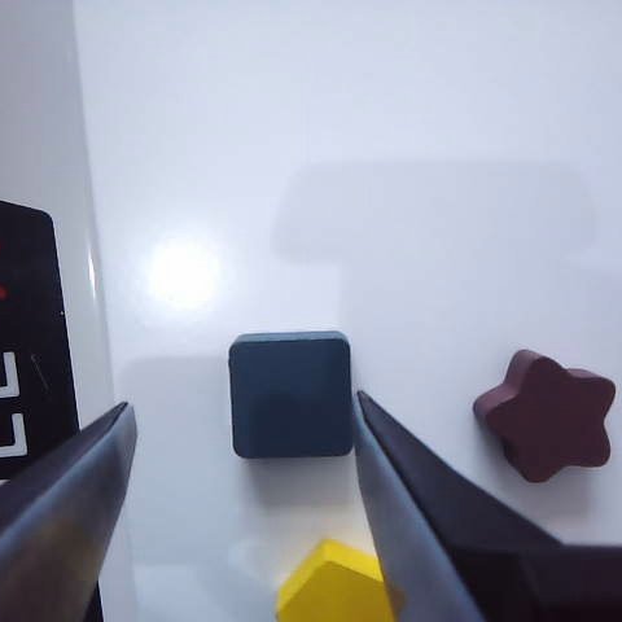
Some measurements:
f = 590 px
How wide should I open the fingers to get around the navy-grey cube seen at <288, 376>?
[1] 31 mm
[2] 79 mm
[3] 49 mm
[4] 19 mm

[1]

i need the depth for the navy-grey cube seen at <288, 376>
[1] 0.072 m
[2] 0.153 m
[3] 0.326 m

[2]

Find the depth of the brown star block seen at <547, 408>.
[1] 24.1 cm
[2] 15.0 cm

[2]

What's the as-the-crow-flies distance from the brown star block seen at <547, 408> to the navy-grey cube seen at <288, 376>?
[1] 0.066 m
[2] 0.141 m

[1]

